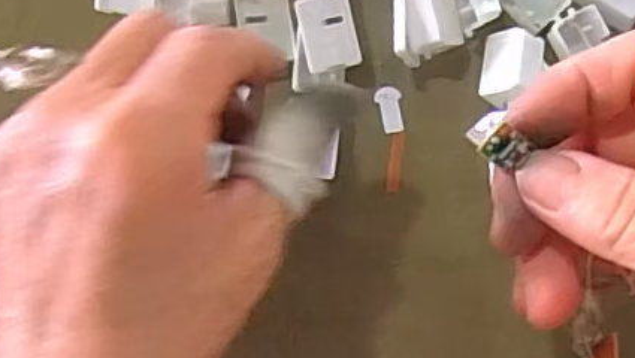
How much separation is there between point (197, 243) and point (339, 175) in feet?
0.307

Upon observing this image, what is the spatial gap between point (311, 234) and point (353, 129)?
0.041 metres

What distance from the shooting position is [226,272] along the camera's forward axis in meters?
0.218

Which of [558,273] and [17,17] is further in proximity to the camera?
[17,17]

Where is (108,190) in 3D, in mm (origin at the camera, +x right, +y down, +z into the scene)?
(-47, 2, 193)

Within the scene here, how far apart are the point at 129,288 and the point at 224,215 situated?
31 millimetres

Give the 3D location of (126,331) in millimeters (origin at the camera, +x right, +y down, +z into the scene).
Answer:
(-45, 36, 202)

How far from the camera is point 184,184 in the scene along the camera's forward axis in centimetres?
20.4

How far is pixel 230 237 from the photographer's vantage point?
8.58 inches

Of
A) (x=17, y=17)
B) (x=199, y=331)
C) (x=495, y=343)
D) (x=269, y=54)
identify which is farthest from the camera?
(x=17, y=17)

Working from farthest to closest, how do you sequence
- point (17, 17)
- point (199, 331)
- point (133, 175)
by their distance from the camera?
point (17, 17) > point (199, 331) > point (133, 175)

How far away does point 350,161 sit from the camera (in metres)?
0.295

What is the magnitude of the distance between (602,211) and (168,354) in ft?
0.362

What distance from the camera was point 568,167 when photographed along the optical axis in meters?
0.202

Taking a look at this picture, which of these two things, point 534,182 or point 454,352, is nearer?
point 534,182

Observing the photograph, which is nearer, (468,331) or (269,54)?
(269,54)

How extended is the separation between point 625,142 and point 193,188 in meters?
0.113

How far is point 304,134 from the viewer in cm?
23.5

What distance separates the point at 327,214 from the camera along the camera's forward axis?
0.292m

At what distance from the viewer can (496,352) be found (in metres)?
0.282

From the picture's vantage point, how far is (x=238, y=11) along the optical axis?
299 mm

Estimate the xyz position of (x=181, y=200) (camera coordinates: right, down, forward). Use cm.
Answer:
(-3.2, 0.5, 20.4)

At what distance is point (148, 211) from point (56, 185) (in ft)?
0.074
